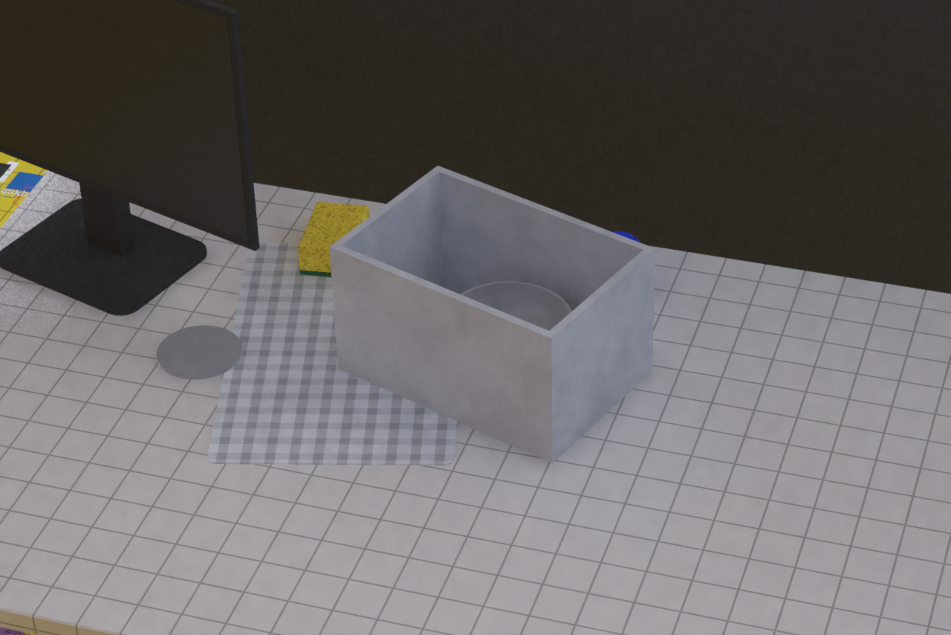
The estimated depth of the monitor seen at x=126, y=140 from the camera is 2.87 m.
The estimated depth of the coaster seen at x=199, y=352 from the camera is 2.85 m.
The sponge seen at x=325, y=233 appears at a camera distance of 2.98 m.
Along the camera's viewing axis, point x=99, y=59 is 2.82 m out.
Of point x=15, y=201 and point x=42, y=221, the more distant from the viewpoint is point x=15, y=201.
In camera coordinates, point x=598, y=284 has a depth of 2.78 m.
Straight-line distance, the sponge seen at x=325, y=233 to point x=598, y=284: 0.38 m.
